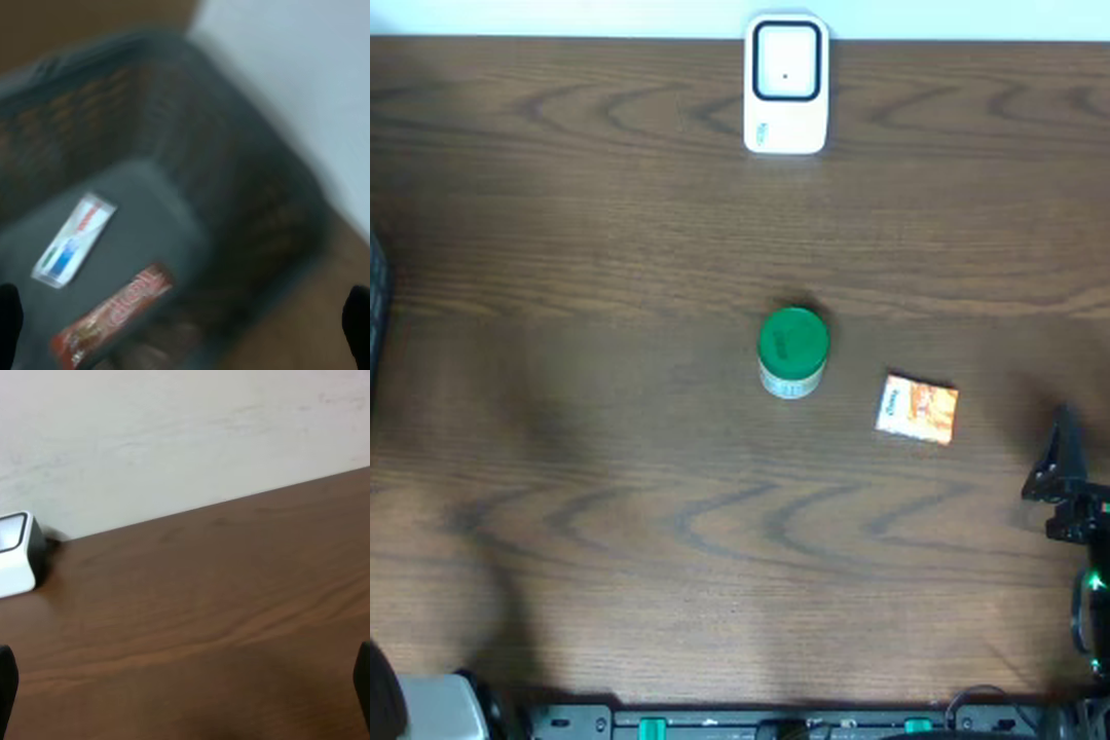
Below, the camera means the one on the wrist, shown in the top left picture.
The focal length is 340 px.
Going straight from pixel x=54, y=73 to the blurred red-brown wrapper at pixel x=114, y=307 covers 30.6 centimetres.
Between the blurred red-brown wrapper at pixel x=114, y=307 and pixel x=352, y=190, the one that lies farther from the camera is pixel x=352, y=190.
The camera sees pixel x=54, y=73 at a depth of 31.3 centimetres.
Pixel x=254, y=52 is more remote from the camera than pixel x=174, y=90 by 23.1 centimetres.
